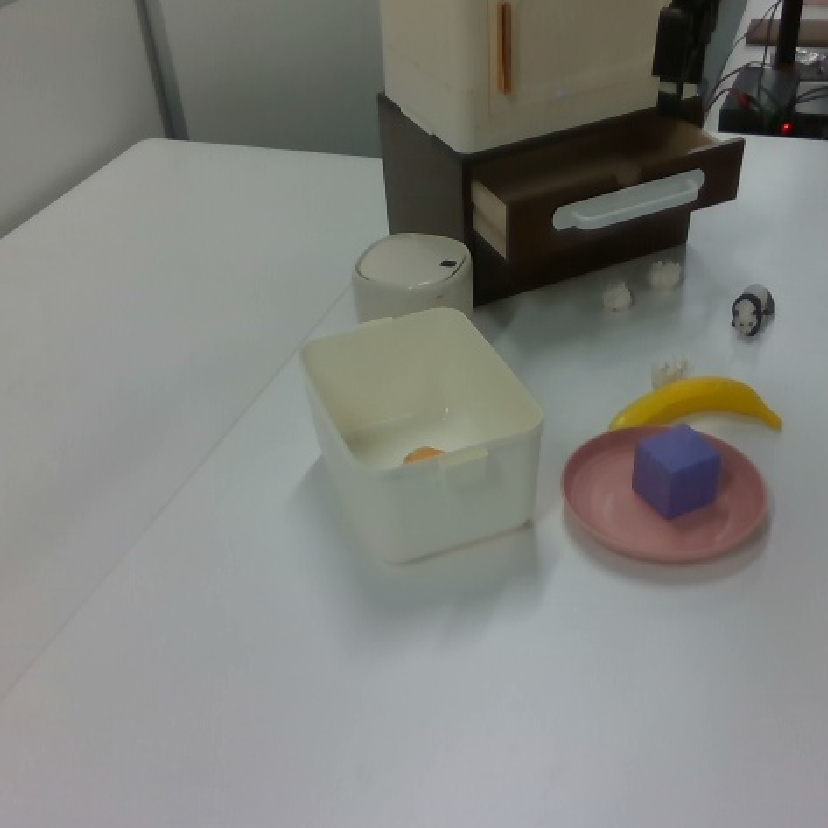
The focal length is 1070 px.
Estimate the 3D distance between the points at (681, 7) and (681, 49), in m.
0.044
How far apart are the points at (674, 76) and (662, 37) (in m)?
0.036
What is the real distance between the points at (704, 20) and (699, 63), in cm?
9.3
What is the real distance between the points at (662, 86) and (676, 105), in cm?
2.5
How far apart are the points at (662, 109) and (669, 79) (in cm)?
3.8
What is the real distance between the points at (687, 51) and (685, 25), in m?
0.041
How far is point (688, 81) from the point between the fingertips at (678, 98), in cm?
4.4
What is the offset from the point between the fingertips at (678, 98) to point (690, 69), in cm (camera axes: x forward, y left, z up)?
2.3, -1.8, 3.6
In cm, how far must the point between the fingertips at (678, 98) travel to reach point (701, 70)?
4.7
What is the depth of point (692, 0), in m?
0.958
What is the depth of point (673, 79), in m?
0.971
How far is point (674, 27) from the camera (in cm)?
94.6
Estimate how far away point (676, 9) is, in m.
0.957
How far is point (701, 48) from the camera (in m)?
1.058
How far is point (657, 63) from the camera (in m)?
0.966
